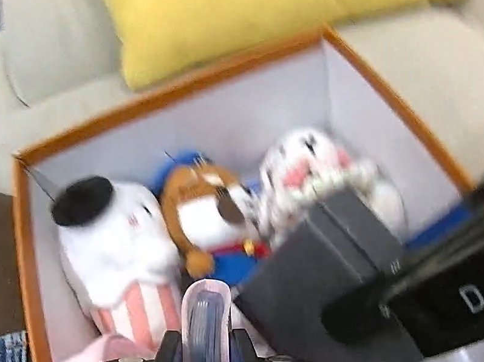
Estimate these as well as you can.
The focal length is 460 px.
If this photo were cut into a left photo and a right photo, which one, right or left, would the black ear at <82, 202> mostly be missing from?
right
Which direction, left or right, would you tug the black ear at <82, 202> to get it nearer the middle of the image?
right
